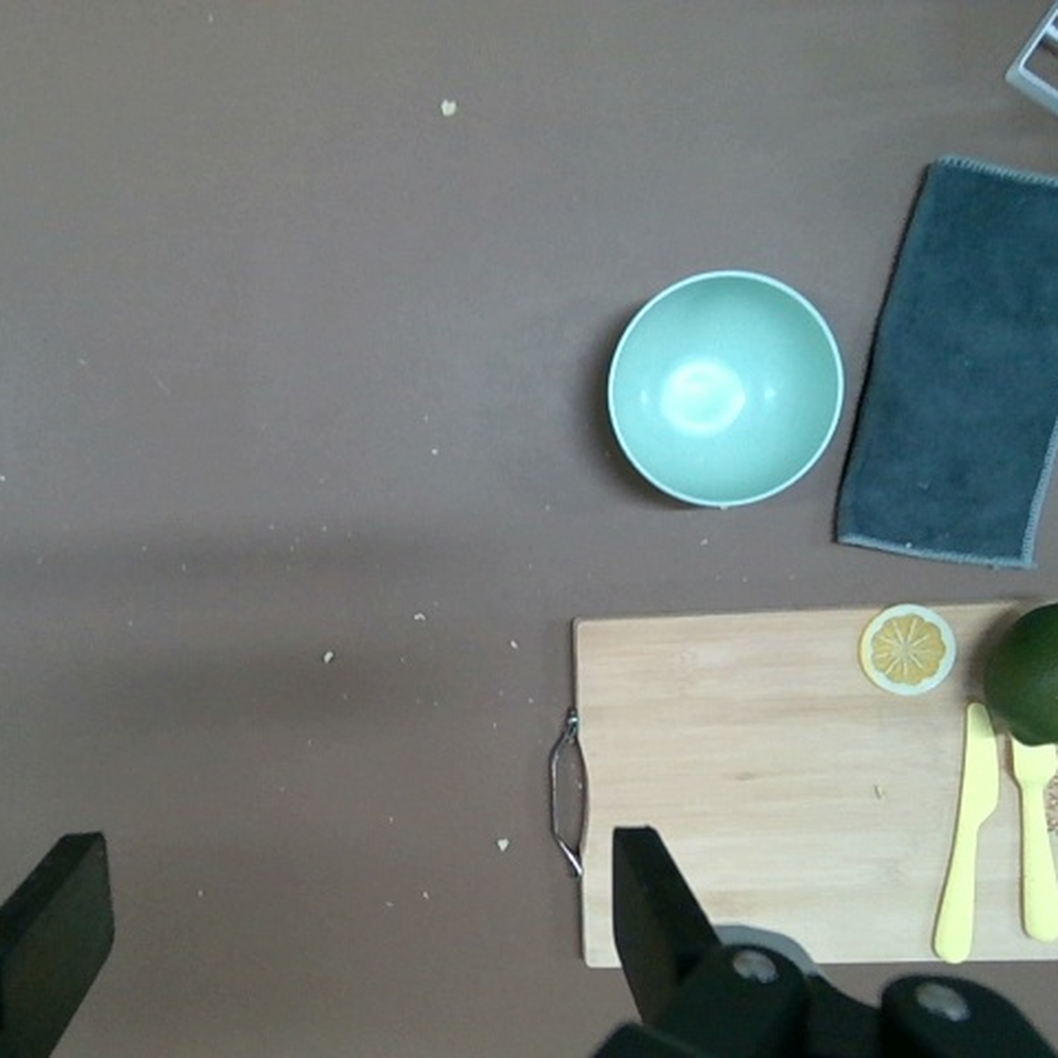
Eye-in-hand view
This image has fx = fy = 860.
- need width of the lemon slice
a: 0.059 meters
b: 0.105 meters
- a: 0.059 meters
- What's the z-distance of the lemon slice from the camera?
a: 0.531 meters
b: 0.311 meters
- a: 0.531 meters
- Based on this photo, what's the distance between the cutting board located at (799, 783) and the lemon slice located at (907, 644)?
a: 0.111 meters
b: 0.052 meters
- a: 0.111 meters
